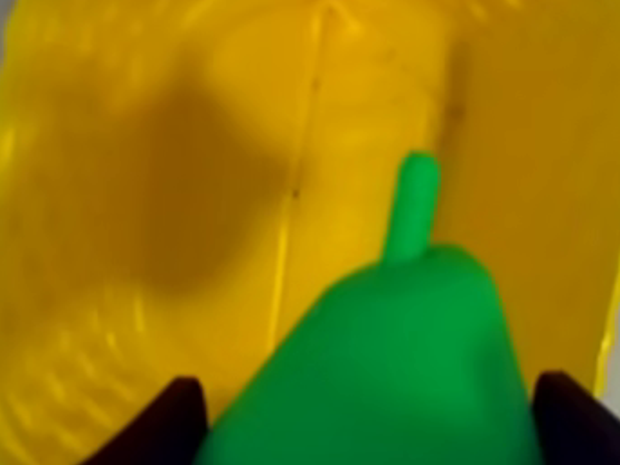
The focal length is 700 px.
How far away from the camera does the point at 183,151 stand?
29.2 cm

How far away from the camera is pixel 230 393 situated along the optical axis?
0.303m

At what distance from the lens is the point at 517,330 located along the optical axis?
9.43 inches

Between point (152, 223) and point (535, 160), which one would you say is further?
point (152, 223)

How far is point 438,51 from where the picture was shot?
292mm

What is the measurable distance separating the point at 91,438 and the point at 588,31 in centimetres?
21.4

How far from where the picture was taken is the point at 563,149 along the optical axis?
226 millimetres

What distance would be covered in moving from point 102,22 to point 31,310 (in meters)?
0.102

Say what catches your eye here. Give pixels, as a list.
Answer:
- green toy pear [375,406]

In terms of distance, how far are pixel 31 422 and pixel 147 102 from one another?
0.140 meters

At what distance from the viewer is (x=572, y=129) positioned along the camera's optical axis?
22.3 centimetres

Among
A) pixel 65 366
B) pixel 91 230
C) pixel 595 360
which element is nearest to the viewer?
pixel 595 360

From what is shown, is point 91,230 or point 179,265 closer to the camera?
point 91,230

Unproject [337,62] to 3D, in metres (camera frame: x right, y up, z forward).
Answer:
(0.011, 0.073, 0.293)

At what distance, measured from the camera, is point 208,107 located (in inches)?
11.46

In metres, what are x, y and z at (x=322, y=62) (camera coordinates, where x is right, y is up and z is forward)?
(0.005, 0.072, 0.293)

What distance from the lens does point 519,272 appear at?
0.244 metres

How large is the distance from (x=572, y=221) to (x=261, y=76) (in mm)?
143
